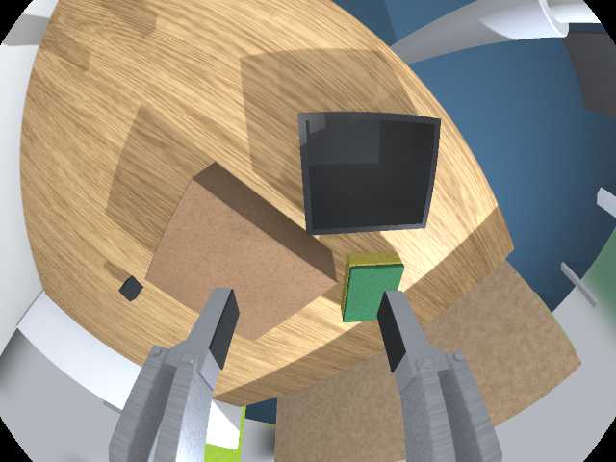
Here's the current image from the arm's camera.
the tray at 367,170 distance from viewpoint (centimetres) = 19.9
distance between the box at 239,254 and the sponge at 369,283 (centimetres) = 14.3
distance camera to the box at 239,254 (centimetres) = 18.5
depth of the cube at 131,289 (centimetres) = 26.1
